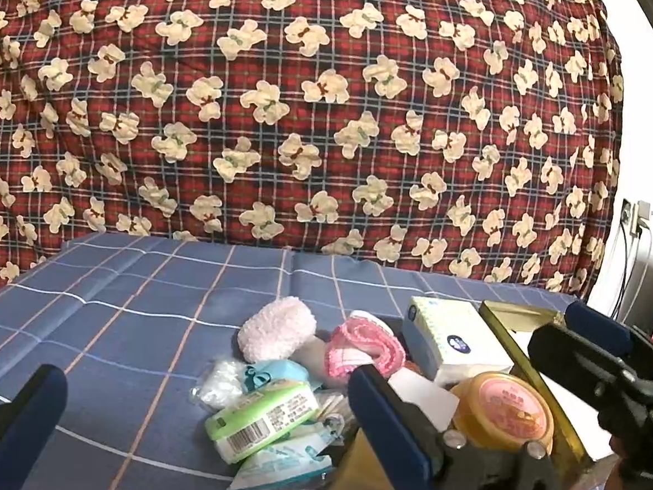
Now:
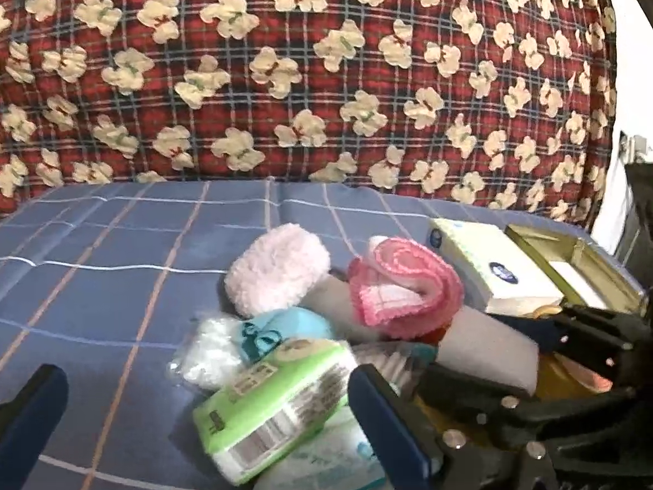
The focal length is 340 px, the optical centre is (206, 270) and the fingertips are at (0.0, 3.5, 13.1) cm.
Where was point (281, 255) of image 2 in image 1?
[280, 322]
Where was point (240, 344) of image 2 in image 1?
[243, 381]
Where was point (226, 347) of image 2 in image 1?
[233, 382]
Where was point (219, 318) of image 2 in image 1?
[230, 361]
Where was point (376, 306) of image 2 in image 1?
[338, 363]
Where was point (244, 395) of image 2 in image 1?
[240, 409]
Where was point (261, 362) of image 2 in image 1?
[254, 391]
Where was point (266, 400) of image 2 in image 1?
[253, 411]
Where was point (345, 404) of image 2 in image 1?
[305, 422]
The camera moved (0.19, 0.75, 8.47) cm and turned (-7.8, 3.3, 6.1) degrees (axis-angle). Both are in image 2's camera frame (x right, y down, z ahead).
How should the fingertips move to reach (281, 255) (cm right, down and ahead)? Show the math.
Match in image 1: (280, 322)
Lens distortion: small
Without the rotation = (280, 322) rotated by (7.8, -3.3, -6.1) degrees = (262, 268)
Shift in x = 262 - 281 = -19 px
Pixels from centre = 262 - 206 = 56 px
Depth = (focal length × move right - pixels from centre × move ahead) / shift = (340 × 0.19 - 56 × 8.47) / (-19) = (64.6 - 474.32) / (-19) = -409.72 / (-19) = 21.6 cm
Right of the camera = (x - centre x) × depth / focal length = (281 - 206) × 21.6 / 340 = 4.8 cm
Down from the camera = (y - centre y) × depth / focal length = (255 - 270) × 21.6 / 340 = -1.0 cm
Offset = (right, down, depth) - fingertips = (4.8, -1.0, 21.6) - (0.0, 3.5, 13.1) = (4.8, -4.5, 8.5) cm
If I closed now, would that point be between the fingertips? no
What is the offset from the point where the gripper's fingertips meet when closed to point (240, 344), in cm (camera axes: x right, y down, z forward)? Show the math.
Match in image 1: (243, 381)
Lens distortion: too large to triangulate
Depth by eye ≈ 18.4 cm
Right of the camera = (x - centre x) × depth / focal length = (240 - 206) × 18.4 / 340 = 1.8 cm
Down from the camera = (y - centre y) × depth / focal length = (344 - 270) × 18.4 / 340 = 4.0 cm
Offset = (right, down, depth) - fingertips = (1.8, 4.0, 18.4) - (0.0, 3.5, 13.1) = (1.8, 0.5, 5.3) cm
If I closed now, would that point be between the fingertips? no
